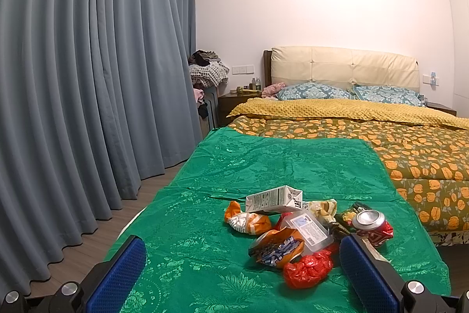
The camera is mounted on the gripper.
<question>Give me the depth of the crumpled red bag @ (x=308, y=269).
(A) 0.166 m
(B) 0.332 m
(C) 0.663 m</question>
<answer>(B) 0.332 m</answer>
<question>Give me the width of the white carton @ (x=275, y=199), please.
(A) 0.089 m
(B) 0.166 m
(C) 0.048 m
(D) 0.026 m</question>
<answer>(C) 0.048 m</answer>
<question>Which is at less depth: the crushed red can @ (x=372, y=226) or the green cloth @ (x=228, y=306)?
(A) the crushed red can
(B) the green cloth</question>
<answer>(B) the green cloth</answer>
